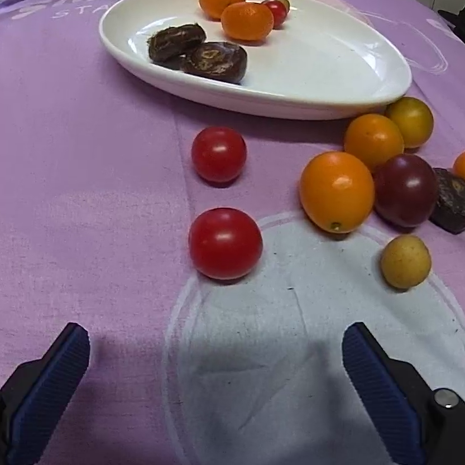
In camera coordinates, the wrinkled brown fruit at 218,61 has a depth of 19.6 cm.
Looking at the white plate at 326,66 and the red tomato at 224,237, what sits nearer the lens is the red tomato.
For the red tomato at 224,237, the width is 3.0 cm.
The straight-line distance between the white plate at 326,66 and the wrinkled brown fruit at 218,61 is 11.7 cm.
